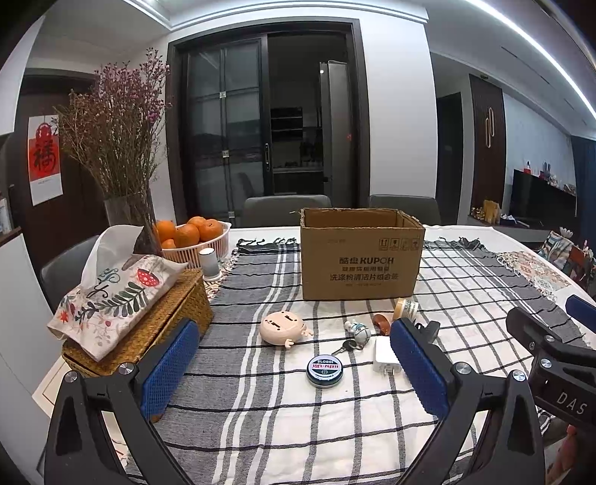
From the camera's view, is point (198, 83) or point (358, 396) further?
point (198, 83)

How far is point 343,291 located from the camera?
0.432m

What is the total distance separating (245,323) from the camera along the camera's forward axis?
0.389m

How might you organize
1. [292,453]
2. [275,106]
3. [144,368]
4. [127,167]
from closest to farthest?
1. [144,368]
2. [292,453]
3. [127,167]
4. [275,106]

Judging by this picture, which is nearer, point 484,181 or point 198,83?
point 198,83

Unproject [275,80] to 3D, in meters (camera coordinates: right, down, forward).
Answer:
(-0.339, -2.600, 3.057)

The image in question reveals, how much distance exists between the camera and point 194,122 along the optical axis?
62.08 inches

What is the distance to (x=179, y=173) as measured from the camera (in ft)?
5.498

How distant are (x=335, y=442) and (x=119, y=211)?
1.775ft

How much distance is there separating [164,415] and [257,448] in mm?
130

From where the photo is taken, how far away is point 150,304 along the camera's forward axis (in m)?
0.263

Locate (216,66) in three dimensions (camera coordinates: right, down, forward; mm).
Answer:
(-655, -1447, 1402)

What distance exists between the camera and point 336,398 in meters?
0.243

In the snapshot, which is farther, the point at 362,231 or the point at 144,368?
the point at 362,231

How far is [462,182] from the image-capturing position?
255.2 centimetres

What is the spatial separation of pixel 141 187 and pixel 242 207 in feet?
1.782

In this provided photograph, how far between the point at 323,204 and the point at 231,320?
64.1 centimetres

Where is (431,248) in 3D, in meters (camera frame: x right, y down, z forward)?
(0.431, 0.016, 0.660)

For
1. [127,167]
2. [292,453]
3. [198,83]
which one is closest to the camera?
[292,453]

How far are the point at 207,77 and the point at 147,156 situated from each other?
1605 millimetres

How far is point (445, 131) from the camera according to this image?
2.748m

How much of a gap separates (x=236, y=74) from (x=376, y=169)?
133.6 cm

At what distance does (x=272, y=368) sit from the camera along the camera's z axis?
29.5 cm
